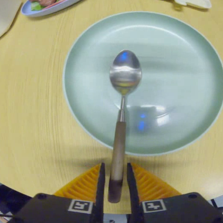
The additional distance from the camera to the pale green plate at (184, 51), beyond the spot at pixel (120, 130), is 0.020 metres.
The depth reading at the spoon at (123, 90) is 0.154 metres.
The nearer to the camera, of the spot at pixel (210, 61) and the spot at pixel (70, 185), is the spot at pixel (70, 185).
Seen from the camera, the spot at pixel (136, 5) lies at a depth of 0.176 metres.
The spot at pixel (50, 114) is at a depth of 0.175 metres.
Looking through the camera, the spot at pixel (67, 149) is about 0.169 metres away.
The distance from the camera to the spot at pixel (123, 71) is 0.153 metres.
